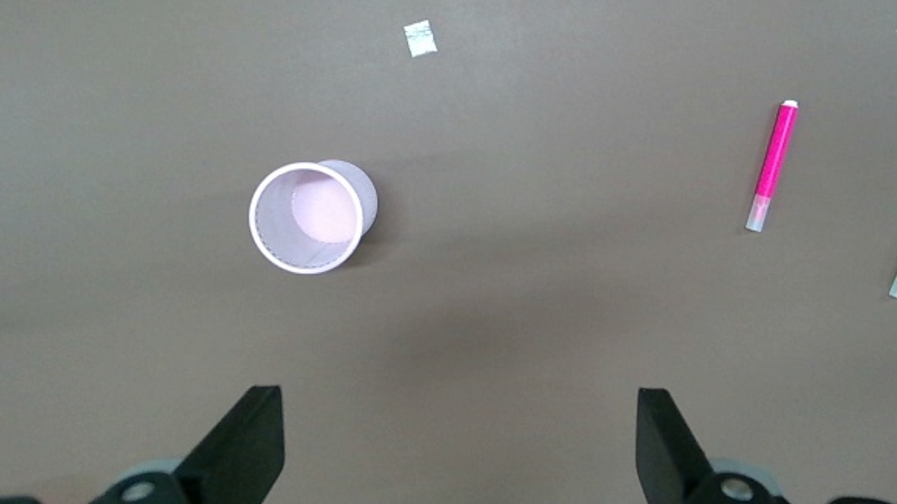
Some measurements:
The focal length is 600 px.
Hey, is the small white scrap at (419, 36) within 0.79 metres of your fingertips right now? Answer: Yes.
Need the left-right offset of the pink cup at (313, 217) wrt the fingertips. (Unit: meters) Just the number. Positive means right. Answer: -0.161
